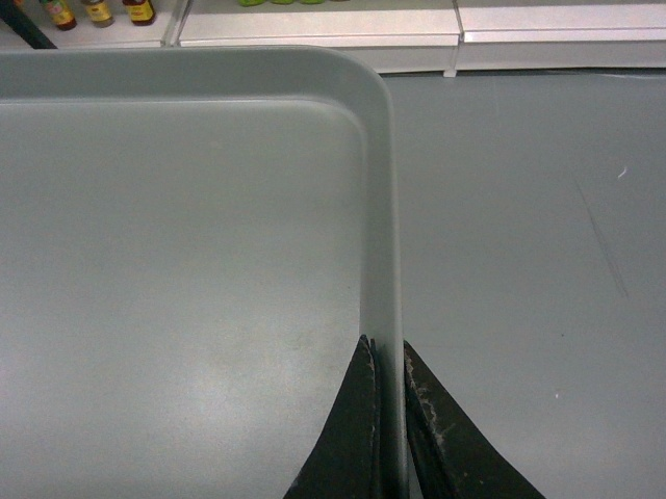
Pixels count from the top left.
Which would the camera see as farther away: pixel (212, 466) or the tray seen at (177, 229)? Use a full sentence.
Out of pixel (212, 466) and the tray seen at (177, 229), the one further from the camera is the tray seen at (177, 229).
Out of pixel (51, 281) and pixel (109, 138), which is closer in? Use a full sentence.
Comparing how far pixel (51, 281) and pixel (109, 138) are from the camera, the nearer is pixel (51, 281).
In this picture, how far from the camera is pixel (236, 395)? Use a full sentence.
Measured from the camera, pixel (236, 395) is 10.1 centimeters away.
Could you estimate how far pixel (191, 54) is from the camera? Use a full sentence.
The camera's distance to pixel (191, 54) comes out to 14.3 centimeters.
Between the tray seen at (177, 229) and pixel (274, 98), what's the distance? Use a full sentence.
Pixel (274, 98) lies at a distance from the tray seen at (177, 229) of about 6.0 centimeters.
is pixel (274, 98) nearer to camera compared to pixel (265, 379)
No
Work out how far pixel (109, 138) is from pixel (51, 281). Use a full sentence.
A straight line from pixel (109, 138) to pixel (51, 281) would be 5.5 centimeters long.
